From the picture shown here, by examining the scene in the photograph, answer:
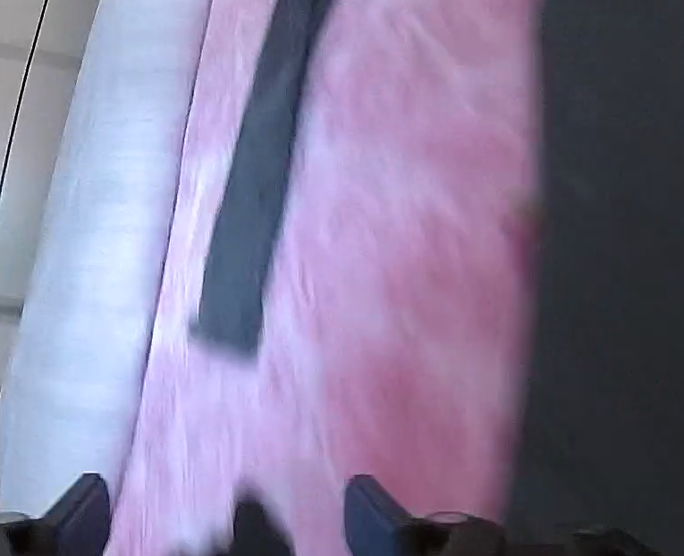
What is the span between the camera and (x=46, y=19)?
2122mm

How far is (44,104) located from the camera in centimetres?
216.5

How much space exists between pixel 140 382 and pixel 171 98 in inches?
14.18

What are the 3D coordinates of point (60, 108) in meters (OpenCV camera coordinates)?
(-0.982, -0.631, 2.189)

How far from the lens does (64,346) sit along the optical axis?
773mm

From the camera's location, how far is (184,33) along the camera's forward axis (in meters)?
0.814

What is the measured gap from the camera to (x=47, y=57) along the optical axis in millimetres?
2148

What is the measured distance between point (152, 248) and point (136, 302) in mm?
70

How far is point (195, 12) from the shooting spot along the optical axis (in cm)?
81.8

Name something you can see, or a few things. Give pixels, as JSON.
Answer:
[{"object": "pink blanket", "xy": [356, 257]}]

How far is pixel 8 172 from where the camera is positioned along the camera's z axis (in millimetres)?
2140

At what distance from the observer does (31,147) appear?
2164mm

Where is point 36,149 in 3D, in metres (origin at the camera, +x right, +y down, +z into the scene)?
(-1.067, -0.482, 2.171)

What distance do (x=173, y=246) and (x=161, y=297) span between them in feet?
0.211
